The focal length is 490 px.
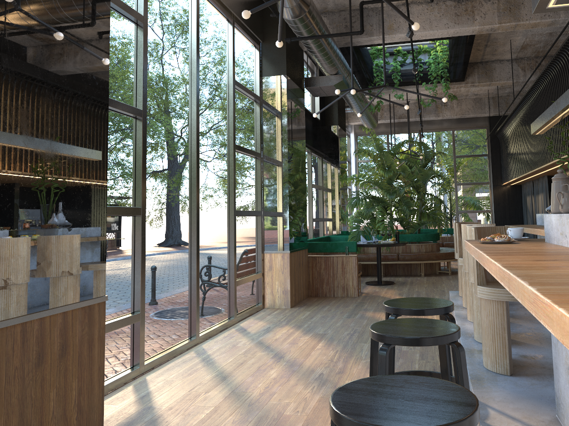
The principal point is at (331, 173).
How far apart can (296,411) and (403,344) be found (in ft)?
4.56

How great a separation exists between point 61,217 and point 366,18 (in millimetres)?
5987

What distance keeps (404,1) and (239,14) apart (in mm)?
2621

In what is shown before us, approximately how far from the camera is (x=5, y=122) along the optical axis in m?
2.33

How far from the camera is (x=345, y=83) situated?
8.08m

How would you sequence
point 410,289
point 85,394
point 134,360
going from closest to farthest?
point 85,394, point 134,360, point 410,289

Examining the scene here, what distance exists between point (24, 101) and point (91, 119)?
492 mm

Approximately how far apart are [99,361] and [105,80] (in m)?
1.69

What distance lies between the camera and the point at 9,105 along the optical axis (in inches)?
92.6

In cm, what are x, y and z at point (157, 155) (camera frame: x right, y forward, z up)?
(-156, 442, 16)

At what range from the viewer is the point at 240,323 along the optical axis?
5827 millimetres

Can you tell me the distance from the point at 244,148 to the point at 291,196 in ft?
3.58

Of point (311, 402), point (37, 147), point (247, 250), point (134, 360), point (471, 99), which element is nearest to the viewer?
point (37, 147)

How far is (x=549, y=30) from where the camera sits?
876cm

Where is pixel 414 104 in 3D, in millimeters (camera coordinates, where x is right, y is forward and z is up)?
(2365, 14034, 1968)

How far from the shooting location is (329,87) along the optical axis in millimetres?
8043

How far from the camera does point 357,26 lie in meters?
7.66

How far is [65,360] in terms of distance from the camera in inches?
103

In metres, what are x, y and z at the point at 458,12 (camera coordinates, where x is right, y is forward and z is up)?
(1.89, 7.36, 2.41)

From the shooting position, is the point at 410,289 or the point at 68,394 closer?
the point at 68,394

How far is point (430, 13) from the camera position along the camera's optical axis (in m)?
7.45

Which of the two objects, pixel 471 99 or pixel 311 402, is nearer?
pixel 311 402

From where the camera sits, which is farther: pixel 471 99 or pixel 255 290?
pixel 471 99
